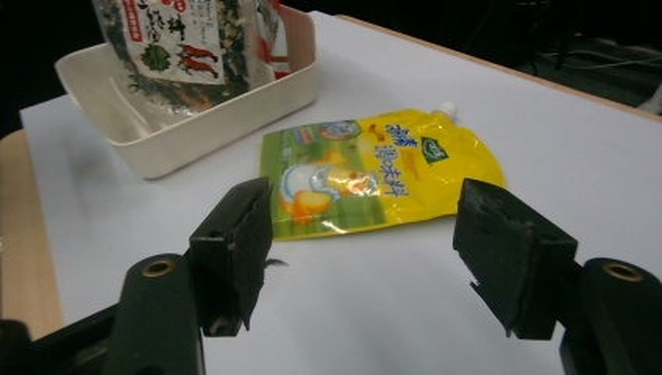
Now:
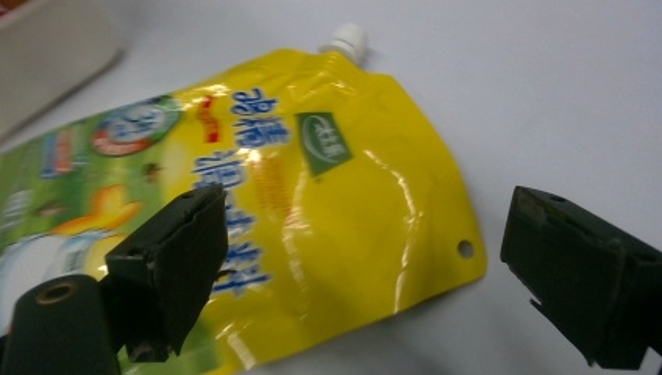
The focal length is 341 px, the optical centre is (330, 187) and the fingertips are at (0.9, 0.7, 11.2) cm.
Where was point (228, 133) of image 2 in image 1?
[388, 139]
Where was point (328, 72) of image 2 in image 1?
[436, 123]
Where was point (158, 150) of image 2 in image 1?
[354, 140]
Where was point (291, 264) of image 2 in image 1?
[419, 191]
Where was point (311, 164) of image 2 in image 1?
[427, 158]
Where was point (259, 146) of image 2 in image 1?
[404, 146]
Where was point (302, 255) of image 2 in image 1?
[424, 189]
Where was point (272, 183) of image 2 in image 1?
[410, 161]
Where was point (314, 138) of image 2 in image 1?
[428, 148]
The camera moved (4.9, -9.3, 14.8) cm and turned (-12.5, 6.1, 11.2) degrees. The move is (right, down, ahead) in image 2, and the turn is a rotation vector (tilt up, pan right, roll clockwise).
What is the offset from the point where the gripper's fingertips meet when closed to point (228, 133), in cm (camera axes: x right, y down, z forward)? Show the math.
In image 1: (388, 139)
Lens distortion: small
With the camera's turn undone = (388, 139) rotated by (12.5, -6.1, -11.2) degrees = (335, 53)
Parallax in x = 335 - 228 = 107 px
Pixels from centre = 335 - 330 = 5 px
Depth = (focal length * move right - pixels from centre * move ahead) / parallax = (341 * 4.9 - 5 * 14.8) / 107 = (1670.9 - 74) / 107 = 1596.9 / 107 = 14.9 cm
Right of the camera = (x - centre x) * depth / focal length = (228 - 330) * 14.9 / 341 = -4.5 cm
Down from the camera = (y - centre y) * depth / focal length = (133 - 187) * 14.9 / 341 = -2.4 cm
From the fingertips = (right, down, depth) - fingertips = (-4.5, -2.4, 14.9) - (0.9, 0.7, 11.2) = (-5.4, -3.1, 3.7) cm
Between the fingers? no
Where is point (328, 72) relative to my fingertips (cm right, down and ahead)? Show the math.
In image 1: (436, 123)
Lens distortion: small
With the camera's turn undone = (436, 123) rotated by (12.5, -6.1, -11.2) degrees = (381, 27)
Parallax in x = 381 - 328 = 53 px
Pixels from centre = 381 - 330 = 51 px
Depth = (focal length * move right - pixels from centre * move ahead) / parallax = (341 * 4.9 - 51 * 14.8) / 53 = (1670.9 - 754.8) / 53 = 916.1 / 53 = 17.3 cm
Right of the camera = (x - centre x) * depth / focal length = (328 - 330) * 17.3 / 341 = -0.1 cm
Down from the camera = (y - centre y) * depth / focal length = (72 - 187) * 17.3 / 341 = -5.8 cm
From the fingertips = (right, down, depth) - fingertips = (-0.1, -5.8, 17.3) - (0.9, 0.7, 11.2) = (-1.0, -6.5, 6.1) cm
Between the fingers? no
